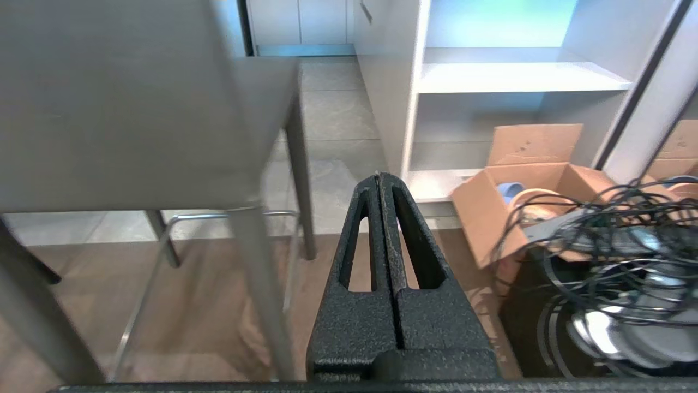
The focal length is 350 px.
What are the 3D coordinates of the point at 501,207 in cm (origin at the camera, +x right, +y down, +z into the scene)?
(36.8, 2.5, 85.8)

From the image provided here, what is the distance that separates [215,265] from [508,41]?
114.0 centimetres

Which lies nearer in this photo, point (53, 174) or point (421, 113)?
point (53, 174)

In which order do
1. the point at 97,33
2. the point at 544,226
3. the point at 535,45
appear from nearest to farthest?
the point at 97,33
the point at 544,226
the point at 535,45

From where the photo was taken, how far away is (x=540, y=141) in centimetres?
95.9

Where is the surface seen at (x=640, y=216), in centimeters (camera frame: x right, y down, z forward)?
(58.4, 3.9, 70.2)

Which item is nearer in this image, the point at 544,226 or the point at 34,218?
the point at 544,226

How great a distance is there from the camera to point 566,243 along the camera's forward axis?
26.42 inches

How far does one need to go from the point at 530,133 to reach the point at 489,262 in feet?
1.292

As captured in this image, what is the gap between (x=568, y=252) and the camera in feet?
2.164

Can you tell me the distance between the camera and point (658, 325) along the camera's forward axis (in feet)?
1.665

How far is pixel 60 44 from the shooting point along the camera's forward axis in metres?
0.269

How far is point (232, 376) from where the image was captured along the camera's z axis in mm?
770

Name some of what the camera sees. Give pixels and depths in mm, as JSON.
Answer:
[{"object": "grey stool", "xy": [120, 103], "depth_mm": 300}]

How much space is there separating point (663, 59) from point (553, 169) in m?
0.345

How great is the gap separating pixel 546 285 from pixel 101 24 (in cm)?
73.4

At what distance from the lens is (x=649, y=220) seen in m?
0.697

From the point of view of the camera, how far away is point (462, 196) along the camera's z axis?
3.290 feet
